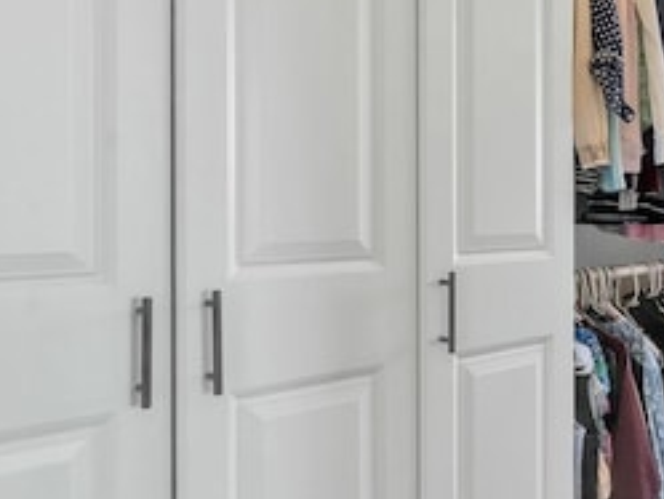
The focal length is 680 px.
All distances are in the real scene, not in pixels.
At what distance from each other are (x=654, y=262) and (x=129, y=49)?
1.65m

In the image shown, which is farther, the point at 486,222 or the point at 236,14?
the point at 486,222

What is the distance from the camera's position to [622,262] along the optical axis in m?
2.06

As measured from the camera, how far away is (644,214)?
1.71 metres

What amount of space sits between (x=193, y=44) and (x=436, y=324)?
0.58m

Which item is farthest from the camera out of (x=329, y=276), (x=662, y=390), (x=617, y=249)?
(x=617, y=249)

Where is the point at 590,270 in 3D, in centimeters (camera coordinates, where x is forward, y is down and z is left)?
(175, 6, -71)

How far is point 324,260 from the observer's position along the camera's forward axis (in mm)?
1071

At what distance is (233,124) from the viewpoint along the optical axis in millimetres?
996

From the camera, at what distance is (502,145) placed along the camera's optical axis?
4.03 feet

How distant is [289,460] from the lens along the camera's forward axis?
3.51ft

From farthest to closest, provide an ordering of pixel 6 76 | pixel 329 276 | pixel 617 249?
1. pixel 617 249
2. pixel 329 276
3. pixel 6 76

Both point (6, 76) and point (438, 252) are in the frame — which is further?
point (438, 252)

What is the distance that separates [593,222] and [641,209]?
0.15 meters

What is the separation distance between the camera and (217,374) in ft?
3.28

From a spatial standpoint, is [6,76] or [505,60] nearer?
[6,76]

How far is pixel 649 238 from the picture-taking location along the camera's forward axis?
5.65ft

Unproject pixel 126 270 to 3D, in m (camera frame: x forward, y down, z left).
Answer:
(0.95, 0.02, 0.24)

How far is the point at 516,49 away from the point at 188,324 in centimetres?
76

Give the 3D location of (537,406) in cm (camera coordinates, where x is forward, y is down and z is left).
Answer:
(132, 31, -42)

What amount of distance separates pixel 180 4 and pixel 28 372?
0.49 meters

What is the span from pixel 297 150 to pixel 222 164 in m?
0.11

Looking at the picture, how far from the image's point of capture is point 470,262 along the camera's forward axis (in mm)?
1204
